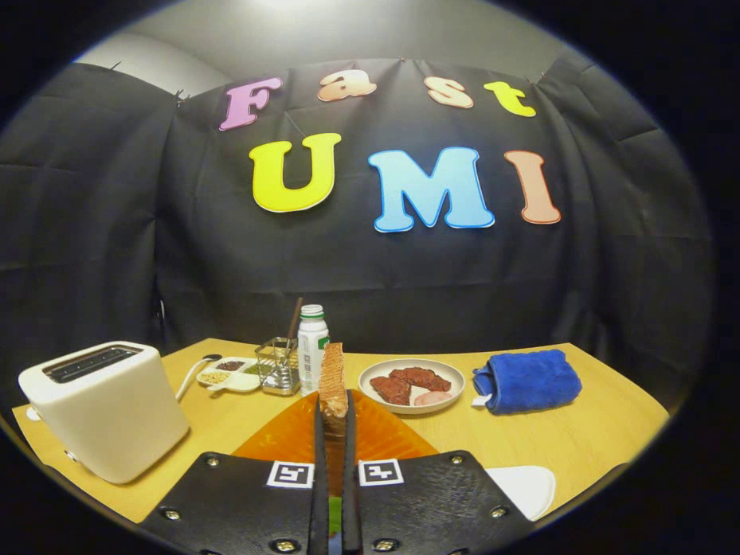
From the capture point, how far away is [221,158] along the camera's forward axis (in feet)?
2.54

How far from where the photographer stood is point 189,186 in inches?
30.26

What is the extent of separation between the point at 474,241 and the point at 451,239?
0.07m

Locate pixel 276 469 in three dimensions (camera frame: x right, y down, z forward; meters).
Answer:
(-0.027, 0.070, 0.056)

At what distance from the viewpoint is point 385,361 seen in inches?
20.88

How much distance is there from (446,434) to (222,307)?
2.594 feet

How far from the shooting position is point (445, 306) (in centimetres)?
72.0

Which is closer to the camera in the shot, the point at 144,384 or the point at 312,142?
the point at 144,384

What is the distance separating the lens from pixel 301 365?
0.40 m

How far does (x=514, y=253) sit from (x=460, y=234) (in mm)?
191

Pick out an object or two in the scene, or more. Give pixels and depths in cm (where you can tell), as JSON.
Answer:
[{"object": "white bottle", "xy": [311, 342], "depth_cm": 39.7}, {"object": "white tray", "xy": [525, 488]}, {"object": "small wire basket", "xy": [279, 365]}, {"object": "orange plate", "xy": [389, 435], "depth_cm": 8.9}, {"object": "white toaster", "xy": [101, 408]}, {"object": "wooden table", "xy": [580, 439]}]

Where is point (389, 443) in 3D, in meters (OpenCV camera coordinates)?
(0.011, 0.074, 0.082)

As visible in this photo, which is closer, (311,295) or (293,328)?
(293,328)

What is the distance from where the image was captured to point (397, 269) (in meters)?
0.73

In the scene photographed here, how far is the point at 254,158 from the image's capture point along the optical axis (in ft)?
2.53

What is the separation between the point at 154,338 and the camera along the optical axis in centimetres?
76.2

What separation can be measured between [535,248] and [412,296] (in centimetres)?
44.2

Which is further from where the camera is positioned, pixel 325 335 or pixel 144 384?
pixel 325 335
